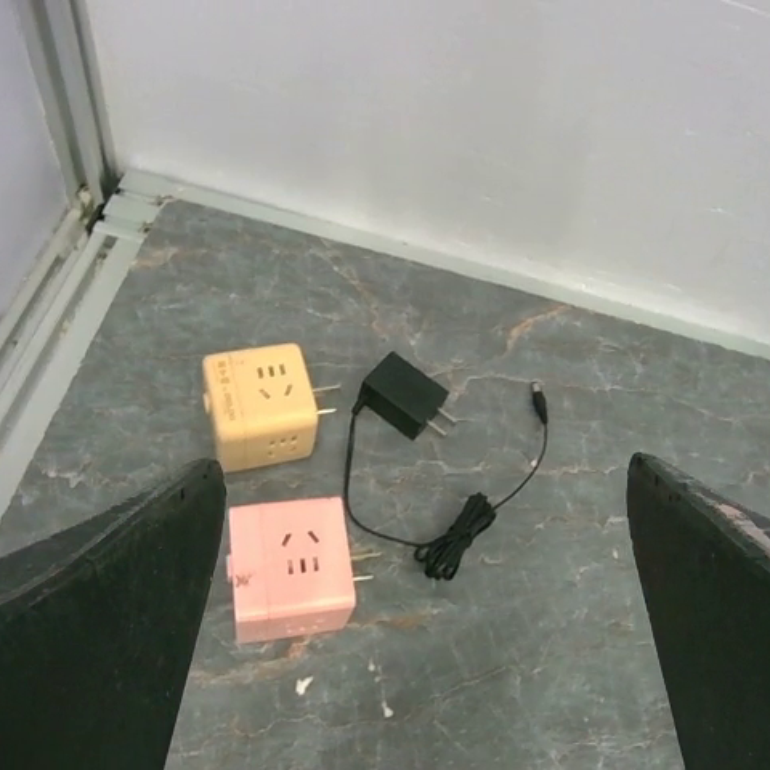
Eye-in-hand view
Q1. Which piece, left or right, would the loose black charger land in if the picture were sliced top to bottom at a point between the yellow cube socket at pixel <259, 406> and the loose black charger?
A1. Right.

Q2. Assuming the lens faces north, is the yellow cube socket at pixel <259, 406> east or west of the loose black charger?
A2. West.

